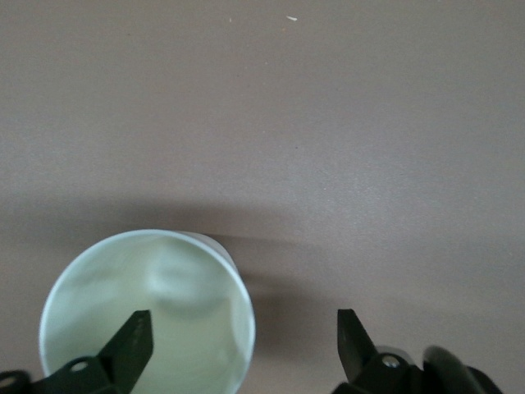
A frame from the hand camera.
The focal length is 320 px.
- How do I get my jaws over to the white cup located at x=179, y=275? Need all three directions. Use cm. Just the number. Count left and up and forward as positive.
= [4.0, 1.0, 2.8]
